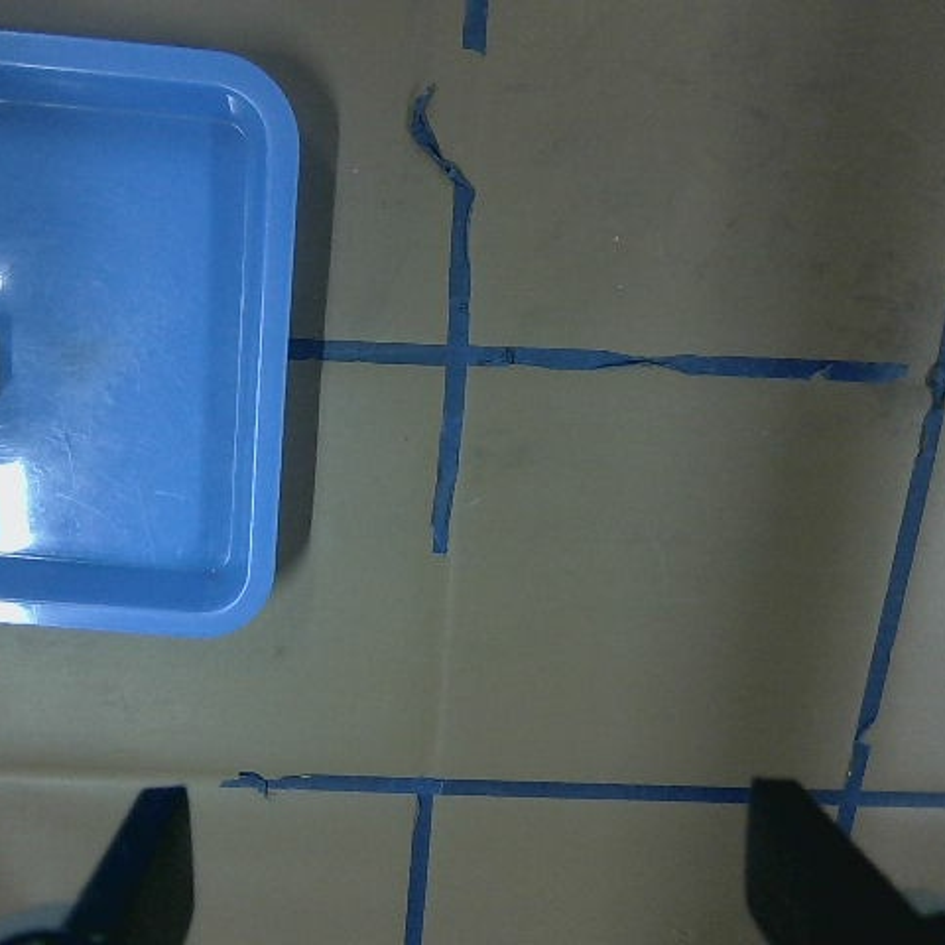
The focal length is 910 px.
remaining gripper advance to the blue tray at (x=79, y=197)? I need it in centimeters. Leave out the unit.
27.0
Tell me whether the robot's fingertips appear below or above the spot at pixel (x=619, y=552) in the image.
below
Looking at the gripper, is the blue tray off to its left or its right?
left
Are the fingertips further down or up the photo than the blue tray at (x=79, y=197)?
down
